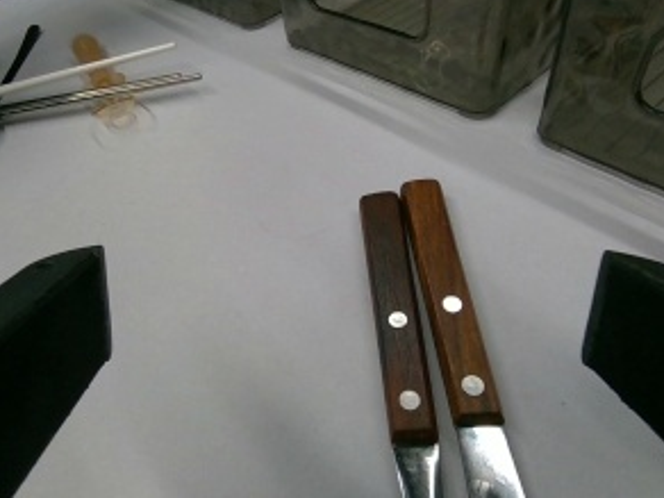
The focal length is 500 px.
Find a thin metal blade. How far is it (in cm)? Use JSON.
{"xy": [487, 465], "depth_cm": 12.6}
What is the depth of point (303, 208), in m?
0.211
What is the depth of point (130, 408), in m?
0.160
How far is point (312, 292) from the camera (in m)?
0.180
